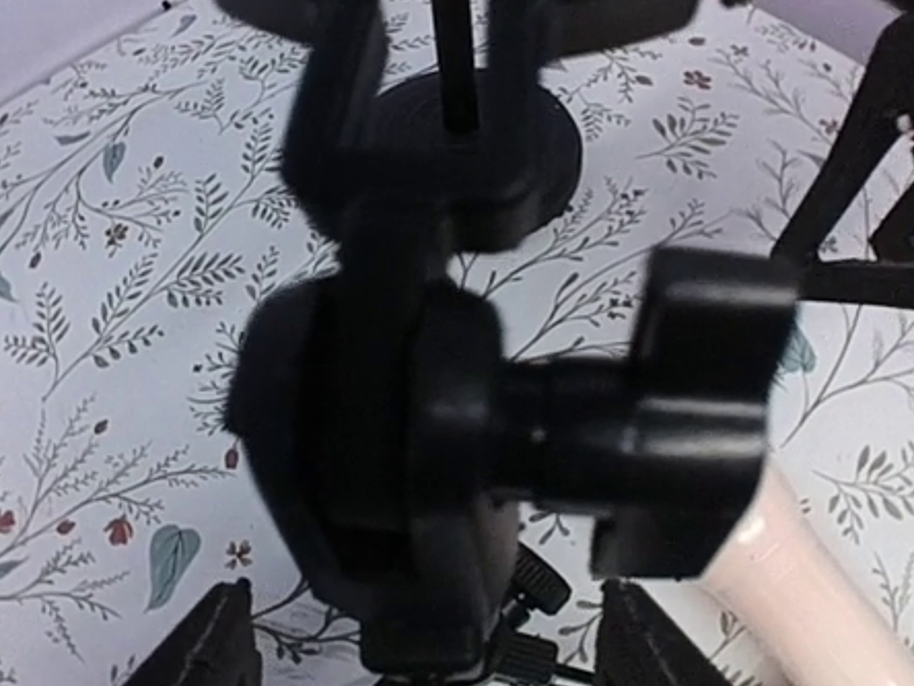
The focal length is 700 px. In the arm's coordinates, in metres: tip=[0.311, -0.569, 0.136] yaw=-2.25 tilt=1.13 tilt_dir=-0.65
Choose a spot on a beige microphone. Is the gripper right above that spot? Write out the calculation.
Beige microphone: at (770, 573)
Spot straight below the gripper: (426, 619)
Error right in the image ~ 0.095 m
Error up in the image ~ 0.022 m
Image right, in the arm's axes = (cos(yaw), sin(yaw)) = (cos(-2.25), sin(-2.25)) = (-0.628, -0.778)
Image up, in the arm's axes = (-sin(yaw), cos(yaw)) = (0.778, -0.628)
Move = error right * image right + error up * image up = 0.095 * (-0.628, -0.778) + 0.022 * (0.778, -0.628) = (-0.043, -0.088) m
New position = tip + move = (0.311, -0.569) + (-0.043, -0.088) = (0.268, -0.657) m
Distance to move = sqrt((-0.043)**2 + (-0.088)**2) = 0.098 m
Lined up (within 0.02 m)? 0.098 >= 0.02, so no
